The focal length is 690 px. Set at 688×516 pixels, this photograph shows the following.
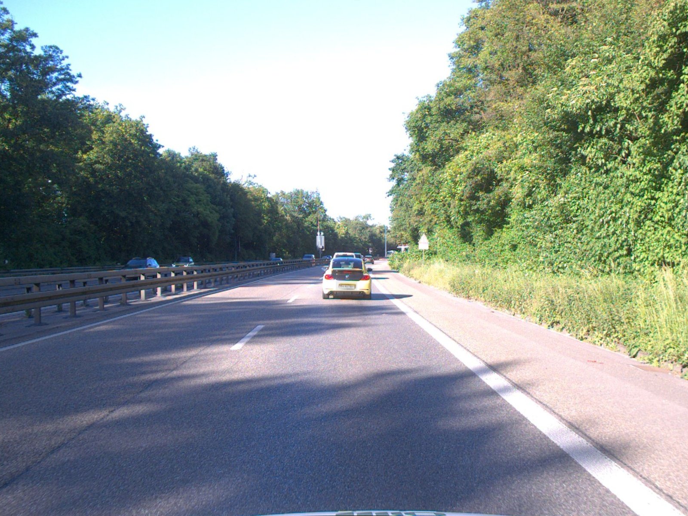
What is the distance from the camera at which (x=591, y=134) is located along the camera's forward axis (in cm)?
2207

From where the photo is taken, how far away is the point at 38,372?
353 inches

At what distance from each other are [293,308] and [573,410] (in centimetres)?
1361

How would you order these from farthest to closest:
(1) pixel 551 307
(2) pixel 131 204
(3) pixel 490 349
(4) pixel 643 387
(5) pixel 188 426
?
(2) pixel 131 204, (1) pixel 551 307, (3) pixel 490 349, (4) pixel 643 387, (5) pixel 188 426

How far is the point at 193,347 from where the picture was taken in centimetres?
1150

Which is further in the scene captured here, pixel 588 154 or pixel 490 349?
pixel 588 154

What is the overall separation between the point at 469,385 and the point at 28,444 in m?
4.89

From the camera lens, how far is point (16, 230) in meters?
49.2

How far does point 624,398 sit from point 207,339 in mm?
7457

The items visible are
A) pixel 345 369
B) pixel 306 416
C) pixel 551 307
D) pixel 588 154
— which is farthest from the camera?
pixel 588 154

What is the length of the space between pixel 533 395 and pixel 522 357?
2946mm

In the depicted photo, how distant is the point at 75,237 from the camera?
2289 inches

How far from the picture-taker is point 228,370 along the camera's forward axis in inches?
362

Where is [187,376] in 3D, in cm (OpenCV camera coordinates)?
(-197, 142, 879)

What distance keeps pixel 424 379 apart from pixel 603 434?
2.94 m

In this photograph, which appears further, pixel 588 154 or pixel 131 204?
pixel 131 204

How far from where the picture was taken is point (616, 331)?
12338 mm

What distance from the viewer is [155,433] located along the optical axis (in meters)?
6.01

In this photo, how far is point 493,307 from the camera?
22.5 metres

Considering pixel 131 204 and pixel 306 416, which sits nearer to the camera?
pixel 306 416

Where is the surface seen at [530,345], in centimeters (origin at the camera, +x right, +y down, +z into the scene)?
(328, 147, 1218)

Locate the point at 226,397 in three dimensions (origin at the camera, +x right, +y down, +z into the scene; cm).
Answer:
(-126, 143, 749)

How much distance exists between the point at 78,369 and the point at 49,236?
50.1 meters
